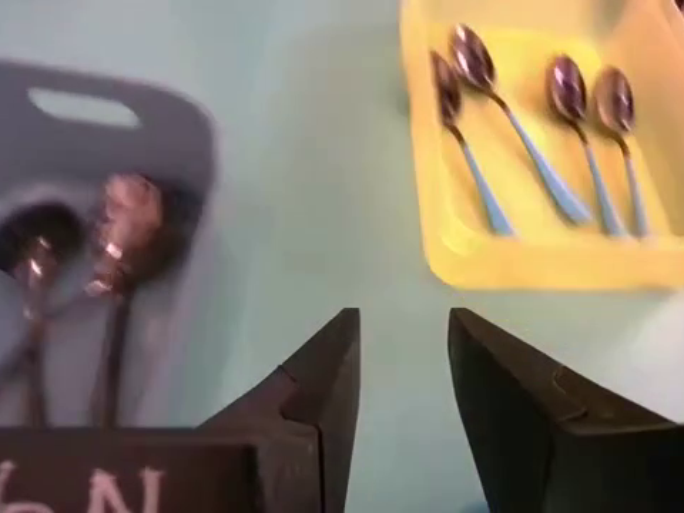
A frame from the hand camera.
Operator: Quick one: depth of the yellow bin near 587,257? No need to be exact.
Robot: about 0.22m
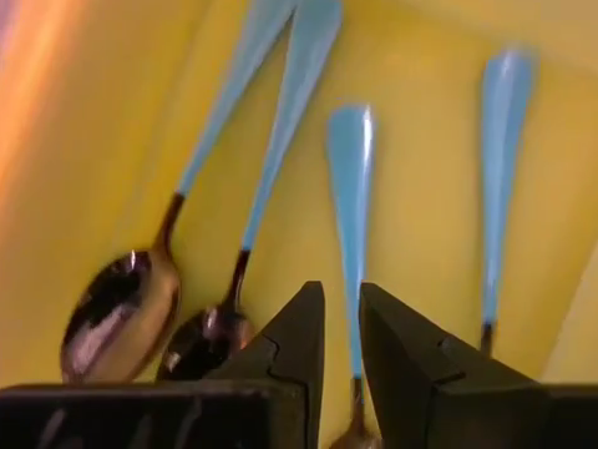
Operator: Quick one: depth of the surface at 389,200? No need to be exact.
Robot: about 0.15m
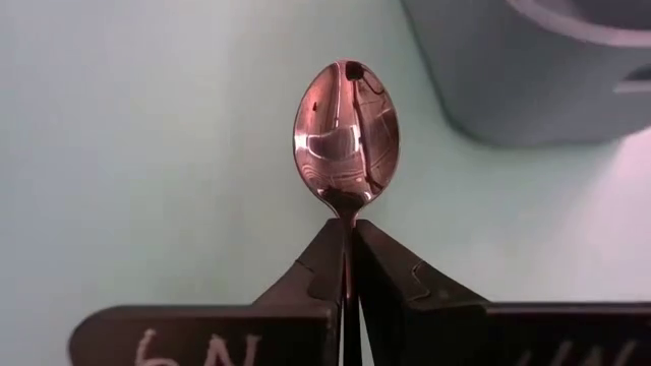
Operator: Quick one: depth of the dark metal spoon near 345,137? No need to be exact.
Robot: about 0.11m
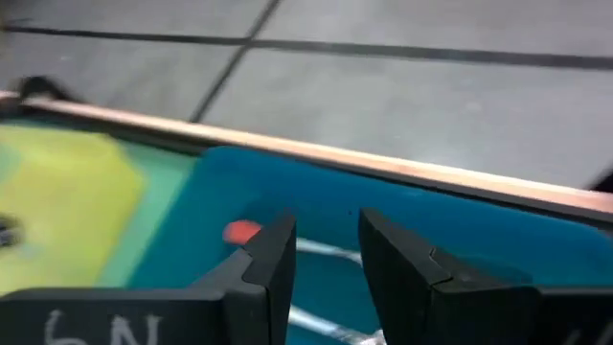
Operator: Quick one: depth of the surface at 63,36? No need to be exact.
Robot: about 2.60m
